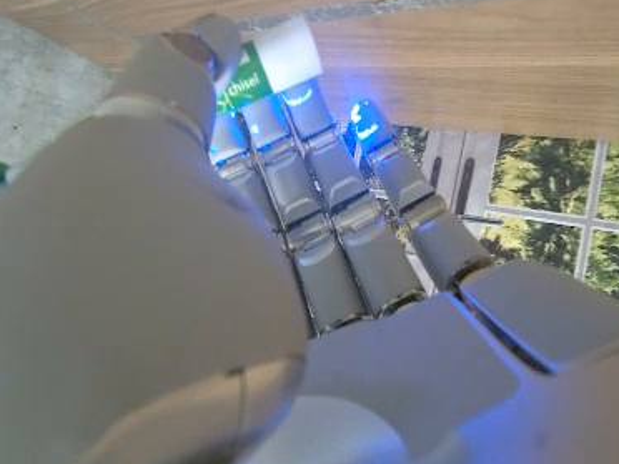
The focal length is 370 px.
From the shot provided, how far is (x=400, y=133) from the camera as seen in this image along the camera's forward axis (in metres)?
0.566

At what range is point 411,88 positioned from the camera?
0.432 metres

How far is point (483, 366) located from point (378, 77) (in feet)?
1.368

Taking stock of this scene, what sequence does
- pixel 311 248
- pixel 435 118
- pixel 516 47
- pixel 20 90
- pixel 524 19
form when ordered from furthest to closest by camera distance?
1. pixel 20 90
2. pixel 435 118
3. pixel 516 47
4. pixel 524 19
5. pixel 311 248

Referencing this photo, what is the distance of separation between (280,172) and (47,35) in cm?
74.3

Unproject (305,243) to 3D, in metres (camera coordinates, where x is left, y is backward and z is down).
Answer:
(0.001, -0.126, 0.004)

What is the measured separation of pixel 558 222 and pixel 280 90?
0.422 meters

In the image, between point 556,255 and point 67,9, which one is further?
point 67,9

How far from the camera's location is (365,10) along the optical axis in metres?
0.317

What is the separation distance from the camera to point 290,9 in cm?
35.1

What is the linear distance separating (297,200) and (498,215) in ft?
1.370

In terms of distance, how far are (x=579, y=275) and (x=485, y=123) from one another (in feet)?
0.659

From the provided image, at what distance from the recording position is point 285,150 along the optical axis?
13.7 centimetres

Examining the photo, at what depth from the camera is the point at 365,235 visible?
12.0cm

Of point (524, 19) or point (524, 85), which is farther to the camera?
point (524, 85)

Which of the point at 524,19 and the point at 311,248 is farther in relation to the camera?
the point at 524,19

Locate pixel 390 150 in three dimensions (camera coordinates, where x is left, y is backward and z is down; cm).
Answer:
(-3.1, -13.8, -2.8)

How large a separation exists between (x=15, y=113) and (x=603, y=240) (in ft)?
3.014

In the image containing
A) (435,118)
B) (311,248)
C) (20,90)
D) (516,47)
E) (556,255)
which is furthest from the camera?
(20,90)

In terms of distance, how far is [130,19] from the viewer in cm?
48.5

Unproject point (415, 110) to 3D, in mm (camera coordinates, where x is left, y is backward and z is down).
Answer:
(-143, -488, -150)

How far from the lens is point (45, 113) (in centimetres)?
72.4

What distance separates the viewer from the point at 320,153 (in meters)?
0.135
